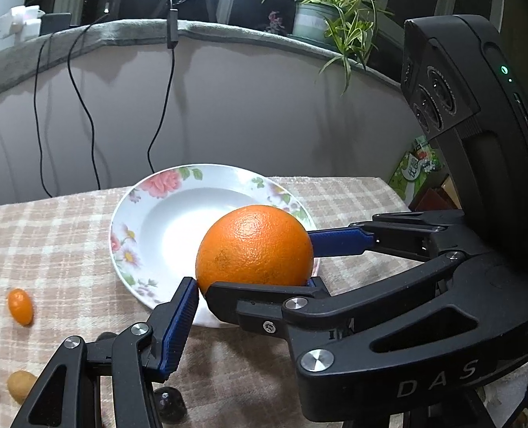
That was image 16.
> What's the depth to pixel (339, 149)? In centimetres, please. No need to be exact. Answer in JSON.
{"result_cm": 59}
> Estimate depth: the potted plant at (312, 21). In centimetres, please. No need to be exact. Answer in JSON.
{"result_cm": 39}
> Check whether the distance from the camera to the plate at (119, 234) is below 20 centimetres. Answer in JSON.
{"result": true}
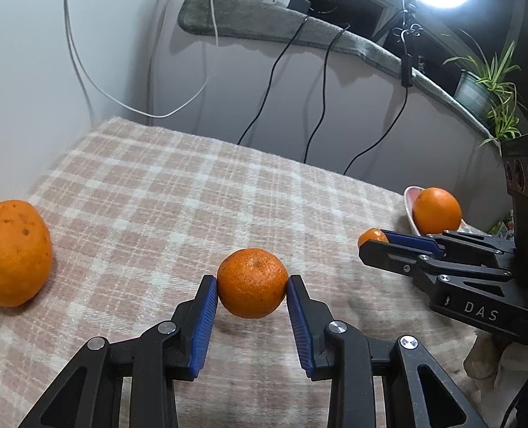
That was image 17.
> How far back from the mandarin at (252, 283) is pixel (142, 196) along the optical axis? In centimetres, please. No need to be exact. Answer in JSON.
{"result_cm": 8}
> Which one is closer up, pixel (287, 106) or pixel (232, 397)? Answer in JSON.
{"result": "pixel (232, 397)"}
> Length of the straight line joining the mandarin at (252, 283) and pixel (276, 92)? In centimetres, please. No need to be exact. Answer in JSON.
{"result_cm": 39}
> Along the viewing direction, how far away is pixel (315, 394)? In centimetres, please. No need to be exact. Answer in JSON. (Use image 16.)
{"result_cm": 4}
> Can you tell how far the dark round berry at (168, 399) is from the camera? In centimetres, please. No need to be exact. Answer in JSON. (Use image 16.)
{"result_cm": 10}
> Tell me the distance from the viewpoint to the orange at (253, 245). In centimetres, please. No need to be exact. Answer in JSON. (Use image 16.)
{"result_cm": 11}
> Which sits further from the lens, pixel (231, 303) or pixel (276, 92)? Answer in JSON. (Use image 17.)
{"result": "pixel (276, 92)"}
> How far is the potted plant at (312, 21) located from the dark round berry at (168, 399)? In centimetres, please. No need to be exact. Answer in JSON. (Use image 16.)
{"result_cm": 62}
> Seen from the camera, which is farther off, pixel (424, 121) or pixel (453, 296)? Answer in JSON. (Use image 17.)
{"result": "pixel (424, 121)"}
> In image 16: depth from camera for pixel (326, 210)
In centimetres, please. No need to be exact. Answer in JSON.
{"result_cm": 30}
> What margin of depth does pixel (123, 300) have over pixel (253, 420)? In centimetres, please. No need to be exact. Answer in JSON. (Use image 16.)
{"result_cm": 4}
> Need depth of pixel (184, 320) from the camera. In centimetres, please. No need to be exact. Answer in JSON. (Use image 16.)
{"result_cm": 9}
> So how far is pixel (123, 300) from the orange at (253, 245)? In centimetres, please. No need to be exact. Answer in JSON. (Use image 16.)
{"result_cm": 12}
